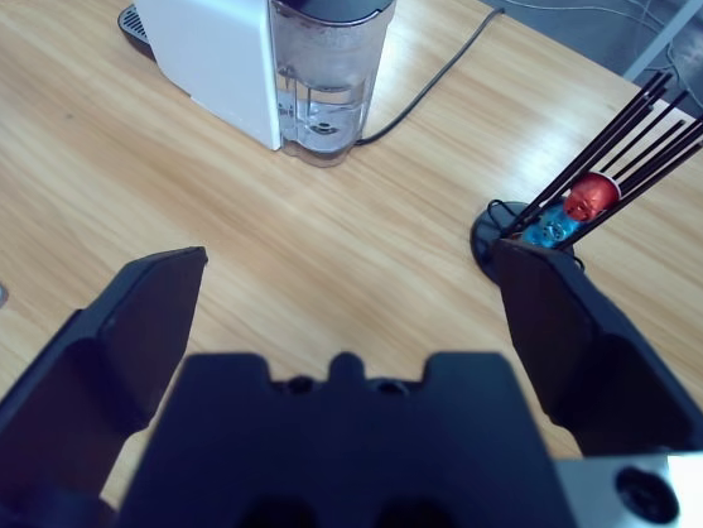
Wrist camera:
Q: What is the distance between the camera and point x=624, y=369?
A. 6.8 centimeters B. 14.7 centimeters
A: A
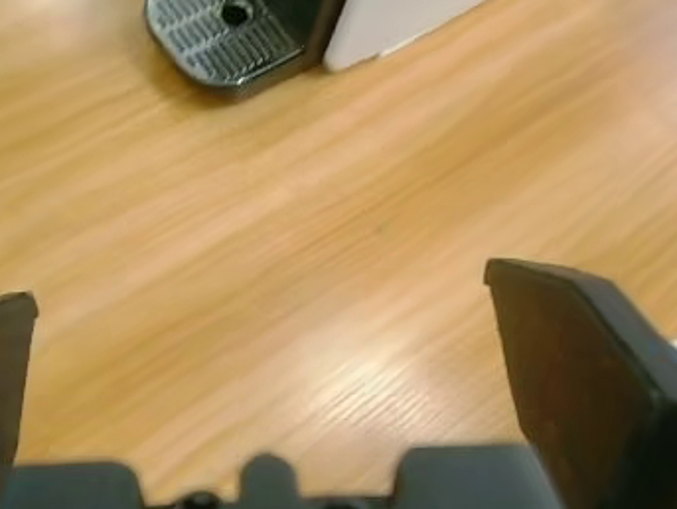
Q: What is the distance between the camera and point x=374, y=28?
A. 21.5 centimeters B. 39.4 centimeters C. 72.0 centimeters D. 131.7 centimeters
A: B
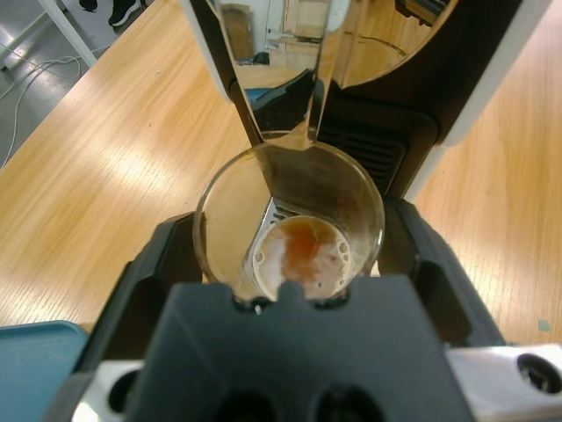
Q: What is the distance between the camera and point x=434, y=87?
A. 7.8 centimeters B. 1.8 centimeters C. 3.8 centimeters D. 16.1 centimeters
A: A
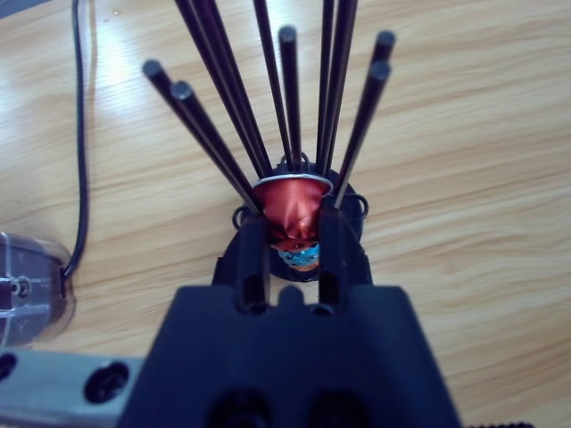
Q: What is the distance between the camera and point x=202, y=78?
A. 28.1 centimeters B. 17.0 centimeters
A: A
